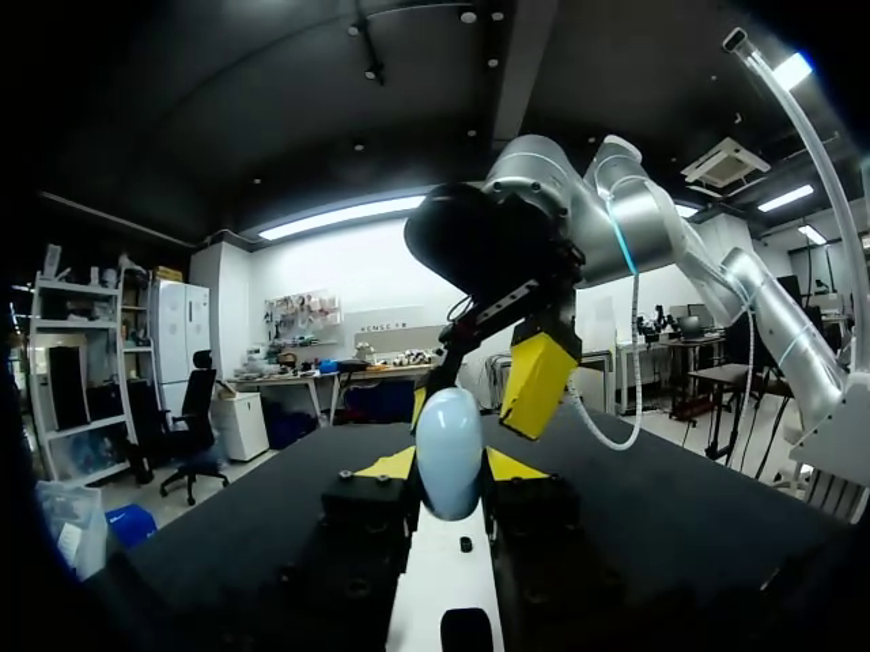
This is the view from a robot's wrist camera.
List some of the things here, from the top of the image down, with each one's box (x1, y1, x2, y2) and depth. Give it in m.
- black computer monitor: [677, 315, 704, 340], 2.042 m
- white workbench: [228, 364, 432, 425], 2.591 m
- white drawer cabinet: [211, 393, 269, 460], 1.968 m

